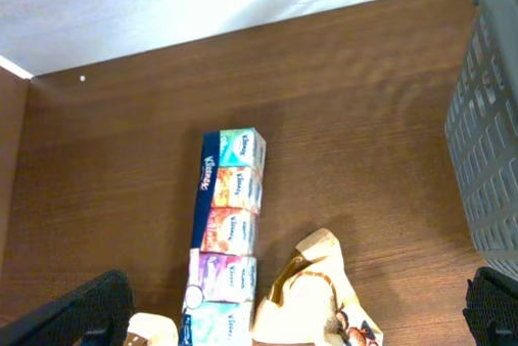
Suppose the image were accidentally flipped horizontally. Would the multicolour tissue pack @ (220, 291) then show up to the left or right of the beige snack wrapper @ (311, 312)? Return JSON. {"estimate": "right"}
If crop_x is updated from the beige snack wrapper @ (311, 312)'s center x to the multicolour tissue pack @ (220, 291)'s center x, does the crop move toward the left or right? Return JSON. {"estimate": "left"}
